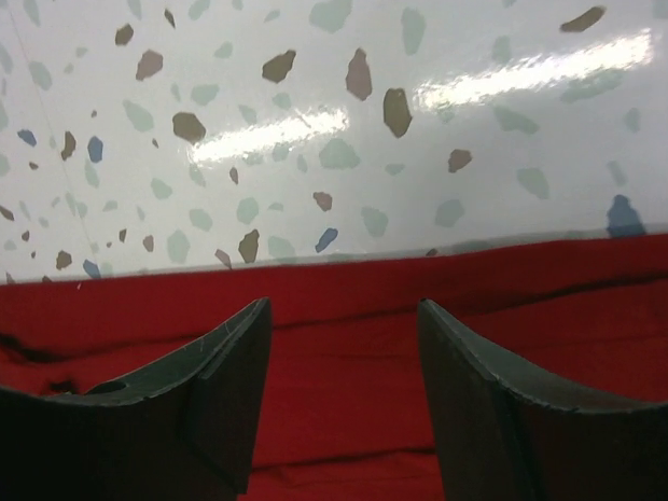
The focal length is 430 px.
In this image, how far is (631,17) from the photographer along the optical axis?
5.74 inches

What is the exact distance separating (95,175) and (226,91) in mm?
109

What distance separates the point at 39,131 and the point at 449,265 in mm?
261

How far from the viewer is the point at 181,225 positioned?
246 millimetres

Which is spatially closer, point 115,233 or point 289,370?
point 289,370

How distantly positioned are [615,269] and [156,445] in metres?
0.176

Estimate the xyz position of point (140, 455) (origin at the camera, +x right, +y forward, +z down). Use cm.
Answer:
(-2.6, 5.7, 2.8)

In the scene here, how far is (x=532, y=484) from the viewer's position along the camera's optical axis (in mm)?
61

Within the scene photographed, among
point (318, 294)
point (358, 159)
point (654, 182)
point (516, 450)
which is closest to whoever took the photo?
point (516, 450)

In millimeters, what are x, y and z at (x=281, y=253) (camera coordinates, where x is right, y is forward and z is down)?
(-28, 226, 2)

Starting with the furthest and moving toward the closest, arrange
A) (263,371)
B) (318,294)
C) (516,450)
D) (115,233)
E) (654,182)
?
(115,233)
(318,294)
(654,182)
(263,371)
(516,450)

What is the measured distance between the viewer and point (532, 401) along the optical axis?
6.0cm

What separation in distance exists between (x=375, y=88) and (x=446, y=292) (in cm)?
9.6

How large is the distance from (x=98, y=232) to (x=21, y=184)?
70 mm

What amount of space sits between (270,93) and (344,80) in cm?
3.7

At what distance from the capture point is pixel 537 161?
0.169 metres

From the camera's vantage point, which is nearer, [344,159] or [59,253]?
[344,159]

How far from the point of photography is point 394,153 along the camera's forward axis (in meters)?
0.190

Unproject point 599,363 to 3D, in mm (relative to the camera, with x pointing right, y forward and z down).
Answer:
(115, 178, 49)

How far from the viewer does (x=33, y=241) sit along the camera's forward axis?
30.0 centimetres

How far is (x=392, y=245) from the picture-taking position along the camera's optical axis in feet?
0.663

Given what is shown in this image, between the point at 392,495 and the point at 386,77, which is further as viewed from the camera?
the point at 392,495

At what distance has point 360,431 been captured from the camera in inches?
9.17
